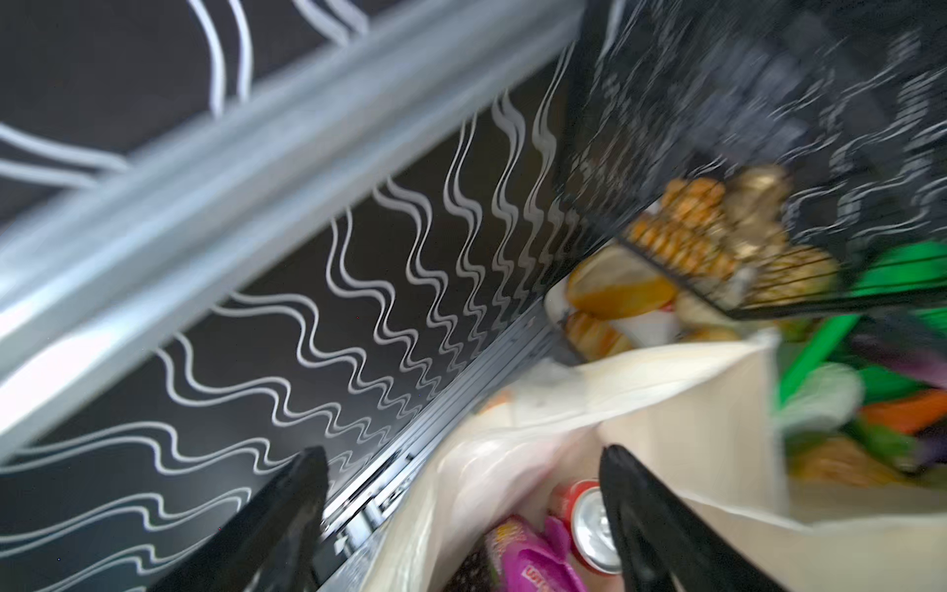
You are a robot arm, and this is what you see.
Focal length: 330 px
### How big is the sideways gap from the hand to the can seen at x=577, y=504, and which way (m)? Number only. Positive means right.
+0.097

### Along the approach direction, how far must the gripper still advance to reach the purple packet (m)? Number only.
0.074

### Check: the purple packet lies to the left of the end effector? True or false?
False.

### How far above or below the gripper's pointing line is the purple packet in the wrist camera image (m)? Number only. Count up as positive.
-0.216

